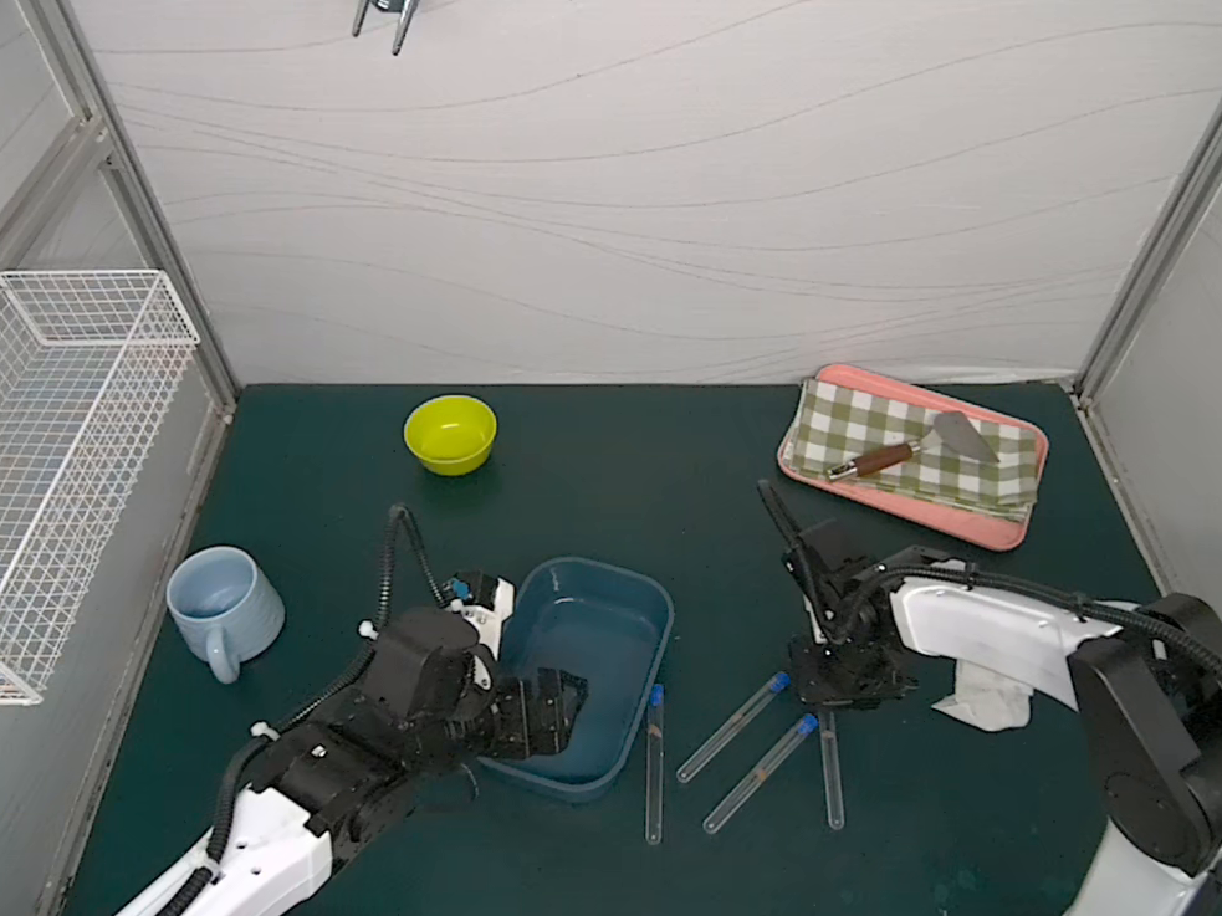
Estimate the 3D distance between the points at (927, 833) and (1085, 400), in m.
0.69
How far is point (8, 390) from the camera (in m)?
0.79
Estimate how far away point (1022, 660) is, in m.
0.58
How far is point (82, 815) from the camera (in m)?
0.93
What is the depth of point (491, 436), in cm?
113.5
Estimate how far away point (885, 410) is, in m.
1.20
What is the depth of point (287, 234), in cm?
107.6
